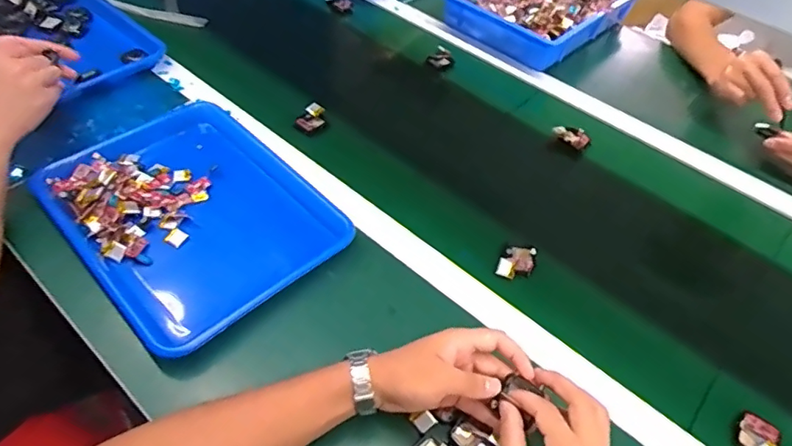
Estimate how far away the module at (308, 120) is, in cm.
78.4
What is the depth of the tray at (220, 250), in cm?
65.2
